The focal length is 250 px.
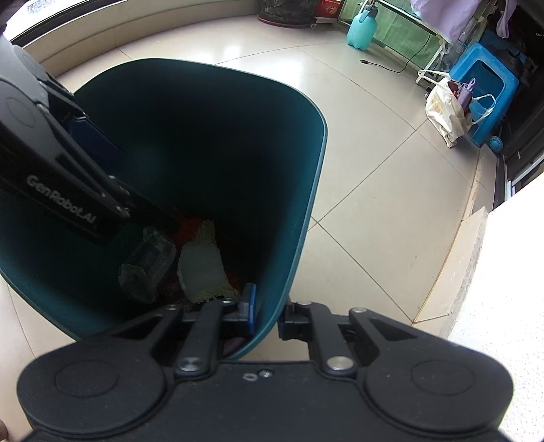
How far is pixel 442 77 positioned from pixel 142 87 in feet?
4.329

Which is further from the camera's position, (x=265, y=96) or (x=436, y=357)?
(x=265, y=96)

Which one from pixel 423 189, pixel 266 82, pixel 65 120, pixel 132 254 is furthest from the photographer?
pixel 423 189

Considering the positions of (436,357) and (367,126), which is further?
(367,126)

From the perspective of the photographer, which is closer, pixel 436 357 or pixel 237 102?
pixel 436 357

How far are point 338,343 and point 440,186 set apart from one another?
2.420 feet

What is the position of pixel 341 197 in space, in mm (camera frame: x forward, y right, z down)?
(500, 153, -78)

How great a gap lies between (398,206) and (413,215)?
46 mm

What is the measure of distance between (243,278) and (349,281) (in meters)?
0.191

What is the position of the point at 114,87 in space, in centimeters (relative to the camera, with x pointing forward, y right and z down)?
(17.7, -14.6, -14.1)

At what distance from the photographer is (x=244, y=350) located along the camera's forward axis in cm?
8.3

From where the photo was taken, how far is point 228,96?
0.642ft

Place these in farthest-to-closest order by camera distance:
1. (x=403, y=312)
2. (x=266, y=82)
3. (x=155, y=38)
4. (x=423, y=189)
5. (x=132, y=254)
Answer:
(x=155, y=38) → (x=423, y=189) → (x=403, y=312) → (x=132, y=254) → (x=266, y=82)

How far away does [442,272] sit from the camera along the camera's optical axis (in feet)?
1.491

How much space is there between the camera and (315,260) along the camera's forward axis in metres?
0.430

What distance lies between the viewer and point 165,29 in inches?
29.77

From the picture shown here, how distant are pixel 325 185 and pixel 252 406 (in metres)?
0.497

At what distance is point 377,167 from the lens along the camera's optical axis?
564mm

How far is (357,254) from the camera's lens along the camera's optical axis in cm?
45.0

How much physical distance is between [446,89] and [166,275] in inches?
39.77

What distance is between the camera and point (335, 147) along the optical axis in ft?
1.849

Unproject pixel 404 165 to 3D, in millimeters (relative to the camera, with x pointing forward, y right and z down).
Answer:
(592, 373, -187)

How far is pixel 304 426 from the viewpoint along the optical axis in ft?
0.126
